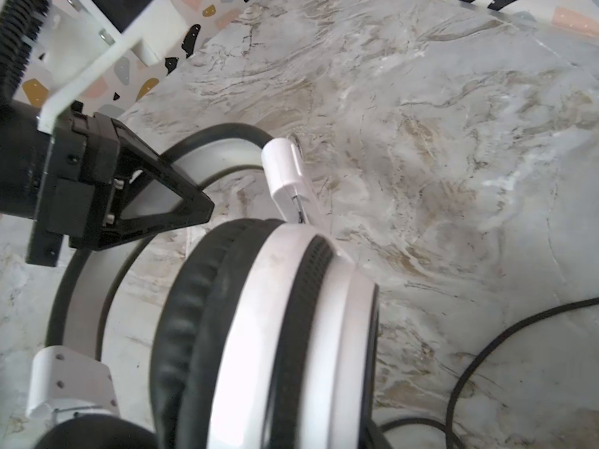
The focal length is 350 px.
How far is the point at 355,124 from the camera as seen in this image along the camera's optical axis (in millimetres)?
405

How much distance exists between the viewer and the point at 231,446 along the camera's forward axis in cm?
6.1

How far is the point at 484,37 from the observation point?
43.3 cm

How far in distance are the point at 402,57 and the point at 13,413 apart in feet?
1.823

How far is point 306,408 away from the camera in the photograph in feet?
0.219

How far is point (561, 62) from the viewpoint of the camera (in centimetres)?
39.2

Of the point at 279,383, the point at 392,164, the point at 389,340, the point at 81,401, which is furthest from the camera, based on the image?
the point at 392,164

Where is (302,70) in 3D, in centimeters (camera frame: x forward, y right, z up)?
(46.8, 0.2, 18.9)

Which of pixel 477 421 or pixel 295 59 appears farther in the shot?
pixel 295 59

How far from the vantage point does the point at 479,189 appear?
13.27 inches

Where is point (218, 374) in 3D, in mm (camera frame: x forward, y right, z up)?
(65, -16, -27)

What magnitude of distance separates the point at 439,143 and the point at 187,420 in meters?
0.365

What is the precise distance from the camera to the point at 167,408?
6.6cm

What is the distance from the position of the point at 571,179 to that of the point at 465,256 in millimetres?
116

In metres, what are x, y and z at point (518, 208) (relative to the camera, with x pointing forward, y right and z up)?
(0.321, 0.191, 0.012)

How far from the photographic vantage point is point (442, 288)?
0.298 m

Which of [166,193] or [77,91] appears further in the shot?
[166,193]

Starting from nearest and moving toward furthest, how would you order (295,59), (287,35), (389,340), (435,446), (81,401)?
(81,401) < (435,446) < (389,340) < (295,59) < (287,35)

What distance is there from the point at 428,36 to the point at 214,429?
496 mm

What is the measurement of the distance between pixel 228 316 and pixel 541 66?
457mm

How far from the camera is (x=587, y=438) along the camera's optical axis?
23.5cm

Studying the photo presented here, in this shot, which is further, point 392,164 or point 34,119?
point 392,164

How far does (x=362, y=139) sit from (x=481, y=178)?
123mm
